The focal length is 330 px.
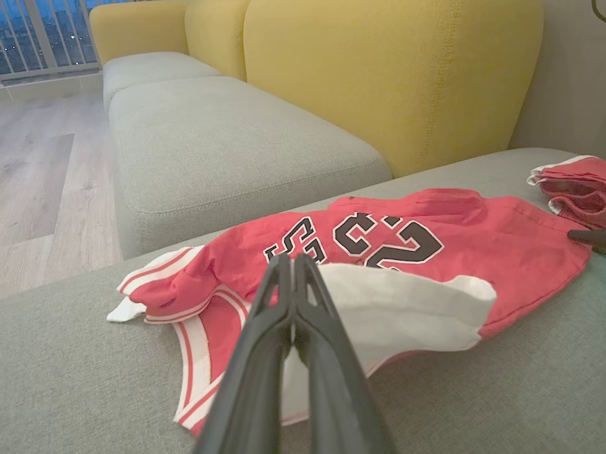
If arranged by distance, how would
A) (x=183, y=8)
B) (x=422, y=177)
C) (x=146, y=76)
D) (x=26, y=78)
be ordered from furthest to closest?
(x=26, y=78) → (x=183, y=8) → (x=146, y=76) → (x=422, y=177)

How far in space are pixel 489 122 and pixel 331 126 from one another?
0.34 m

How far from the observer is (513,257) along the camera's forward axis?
338 millimetres

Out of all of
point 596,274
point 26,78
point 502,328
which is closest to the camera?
point 502,328

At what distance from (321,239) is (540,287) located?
0.676 ft

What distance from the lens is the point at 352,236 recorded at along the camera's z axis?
350 mm

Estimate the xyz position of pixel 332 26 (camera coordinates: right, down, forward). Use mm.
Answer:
(72, -498, 798)

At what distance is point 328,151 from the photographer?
2.304 ft

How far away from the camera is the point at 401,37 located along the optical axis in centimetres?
62.4

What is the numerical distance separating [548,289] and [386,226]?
6.09 inches

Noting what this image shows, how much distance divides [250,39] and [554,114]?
1044 millimetres

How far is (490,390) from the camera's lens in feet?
0.80

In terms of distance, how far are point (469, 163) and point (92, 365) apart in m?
0.61

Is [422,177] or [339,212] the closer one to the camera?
[339,212]

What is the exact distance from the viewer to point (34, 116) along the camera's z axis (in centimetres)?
203.4

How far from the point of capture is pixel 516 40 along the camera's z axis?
60.1cm

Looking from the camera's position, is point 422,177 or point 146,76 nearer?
point 422,177

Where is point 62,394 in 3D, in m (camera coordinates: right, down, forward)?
(-0.184, 0.129, 0.245)

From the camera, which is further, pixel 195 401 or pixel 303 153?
pixel 303 153

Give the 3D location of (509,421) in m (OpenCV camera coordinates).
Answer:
(0.138, 0.131, 0.228)

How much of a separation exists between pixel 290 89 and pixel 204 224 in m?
0.66

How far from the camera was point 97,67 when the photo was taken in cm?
265.9

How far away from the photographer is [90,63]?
2625 millimetres
